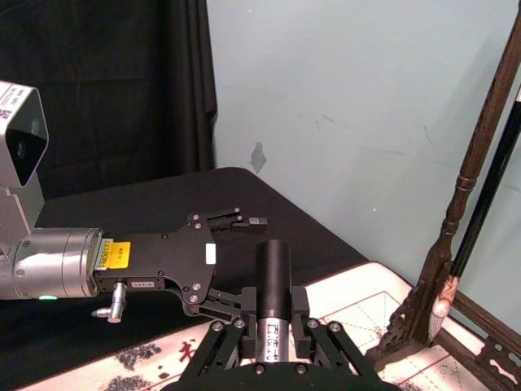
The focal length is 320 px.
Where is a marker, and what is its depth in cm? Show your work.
Location: (273, 285)
Edge pixels: (256, 300), (291, 300)
Size in pixels = 291 - 256 = 35 px
Actual size ≈ 1.7 cm
Distance from the camera = focal length × actual size / size in pixels = 320 × 1.7 / 35 = 15.5 cm
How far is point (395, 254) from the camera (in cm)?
45.1
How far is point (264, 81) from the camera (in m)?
0.652
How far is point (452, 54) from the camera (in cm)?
33.4
